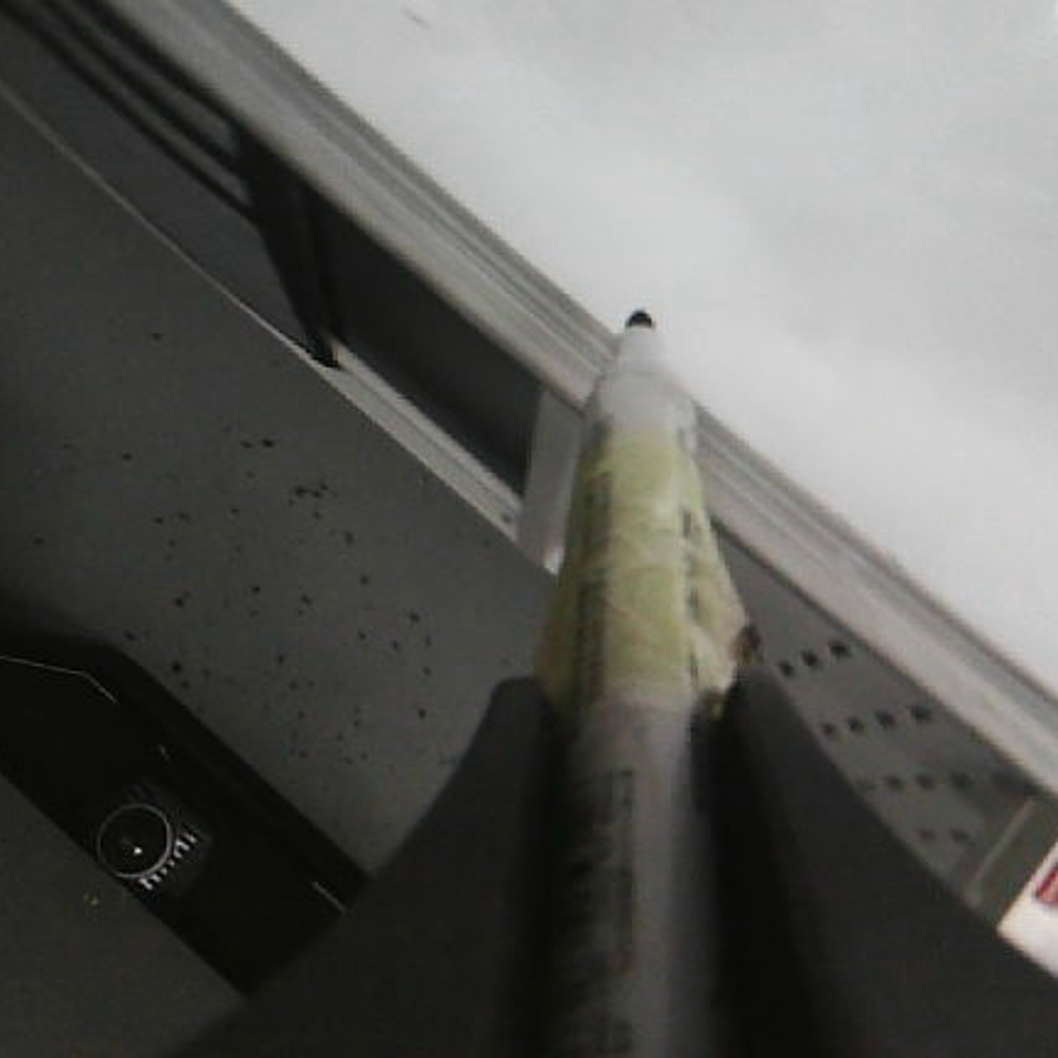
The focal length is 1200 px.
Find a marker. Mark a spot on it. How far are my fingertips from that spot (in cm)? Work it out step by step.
Where the fingertips would meet: at (648, 770), depth: about 11.7 cm
Marker: at (645, 630), depth: about 11.6 cm
Forward = object depth - fingertip depth = 11.6 - 11.7 = -0.1 cm
Right of the fingertips: about 0.0 cm
Down from the fingertips: about -1.4 cm
Total distance = sqrt(forward^2 + right^2 + down^2) = sqrt((-0.1)^2 + 0.0^2 + (-1.4)^2) = 1.4 cm
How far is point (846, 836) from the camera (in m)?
0.084
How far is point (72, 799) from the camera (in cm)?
83.0
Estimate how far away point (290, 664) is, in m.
1.039
